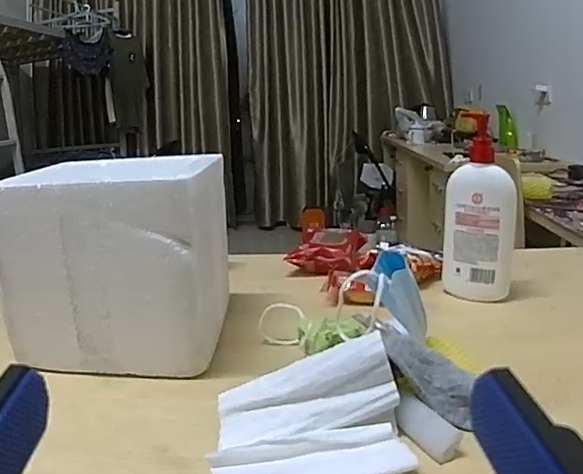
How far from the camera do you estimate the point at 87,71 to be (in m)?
2.76

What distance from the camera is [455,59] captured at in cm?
332.1

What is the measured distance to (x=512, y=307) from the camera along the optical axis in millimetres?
496

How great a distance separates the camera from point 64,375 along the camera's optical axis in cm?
38.2

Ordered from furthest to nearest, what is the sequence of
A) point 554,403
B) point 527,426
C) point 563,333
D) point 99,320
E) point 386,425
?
point 563,333 > point 99,320 > point 554,403 > point 386,425 > point 527,426

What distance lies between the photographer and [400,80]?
11.797ft

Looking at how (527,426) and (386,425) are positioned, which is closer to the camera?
(527,426)

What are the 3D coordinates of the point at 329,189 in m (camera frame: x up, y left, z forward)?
(0.349, -0.284, 3.766)

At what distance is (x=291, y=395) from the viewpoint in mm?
307

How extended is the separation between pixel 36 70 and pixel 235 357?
4.13 m

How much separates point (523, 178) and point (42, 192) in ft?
3.17

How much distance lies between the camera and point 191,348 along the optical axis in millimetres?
375

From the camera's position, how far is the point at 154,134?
377.1 centimetres

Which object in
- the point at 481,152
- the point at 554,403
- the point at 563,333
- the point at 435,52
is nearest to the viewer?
the point at 554,403

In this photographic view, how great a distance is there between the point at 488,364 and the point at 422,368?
0.322 ft

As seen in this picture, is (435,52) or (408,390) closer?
(408,390)

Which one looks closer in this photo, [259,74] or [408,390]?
[408,390]

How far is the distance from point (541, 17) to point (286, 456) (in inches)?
87.37

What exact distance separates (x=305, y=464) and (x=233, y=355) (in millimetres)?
166

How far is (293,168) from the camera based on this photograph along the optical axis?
3752mm

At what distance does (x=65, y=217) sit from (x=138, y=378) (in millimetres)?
138

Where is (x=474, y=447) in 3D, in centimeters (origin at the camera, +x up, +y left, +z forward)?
(-13.1, -11.6, 28.5)

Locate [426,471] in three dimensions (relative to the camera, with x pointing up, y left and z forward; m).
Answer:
(-0.136, -0.080, 0.268)
